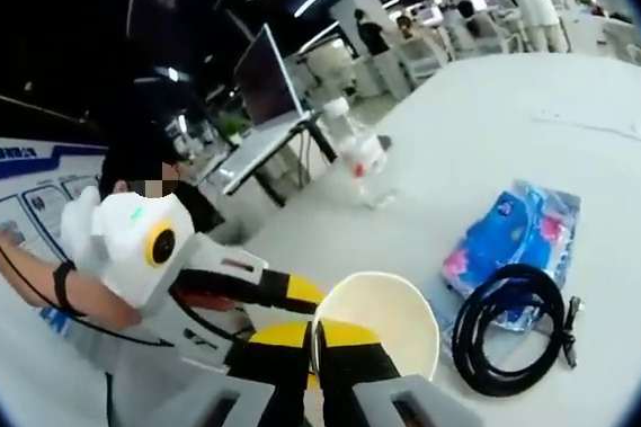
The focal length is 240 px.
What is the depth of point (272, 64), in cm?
48.2
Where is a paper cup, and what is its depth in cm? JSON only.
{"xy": [376, 301], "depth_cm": 11.6}
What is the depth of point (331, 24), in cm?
369.5
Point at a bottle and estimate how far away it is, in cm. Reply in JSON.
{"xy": [358, 147], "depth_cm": 30.8}
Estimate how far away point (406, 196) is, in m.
0.353
